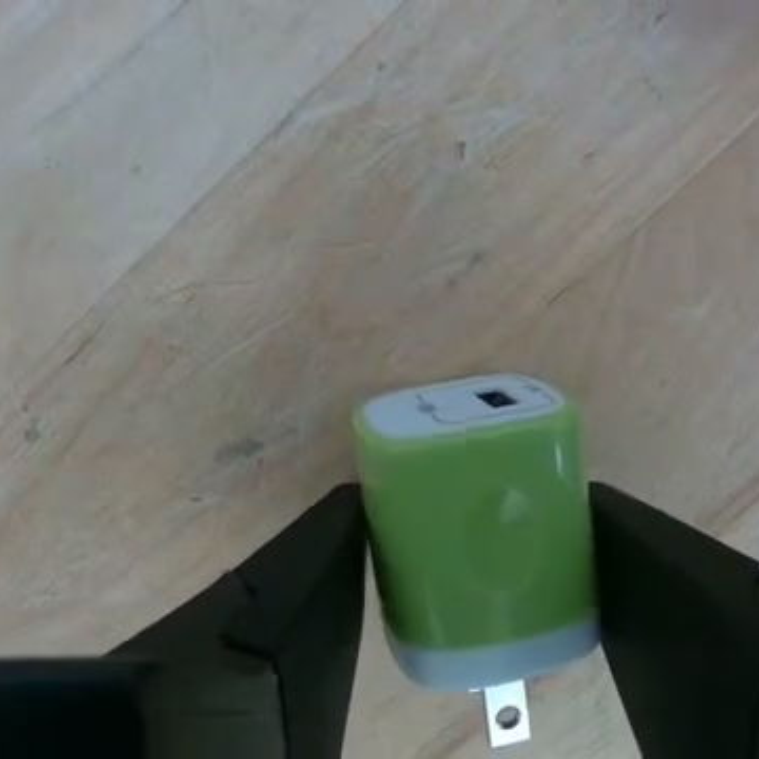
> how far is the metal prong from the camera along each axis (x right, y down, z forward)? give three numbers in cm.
(1.8, 5.8, 11.5)
